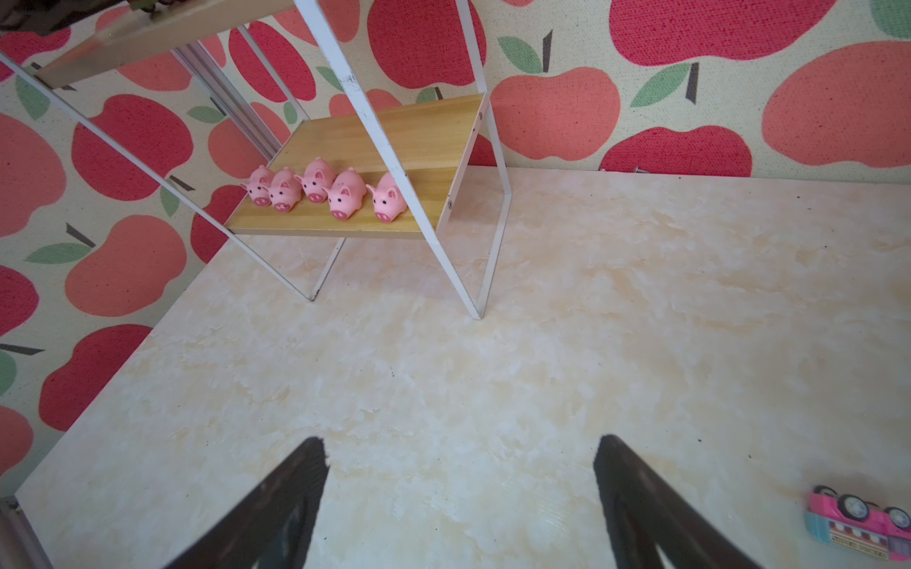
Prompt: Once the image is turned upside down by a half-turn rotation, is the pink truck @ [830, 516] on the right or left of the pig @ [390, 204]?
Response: left

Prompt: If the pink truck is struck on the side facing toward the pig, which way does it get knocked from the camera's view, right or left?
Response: right

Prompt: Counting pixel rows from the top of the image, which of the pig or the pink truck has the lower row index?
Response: the pig

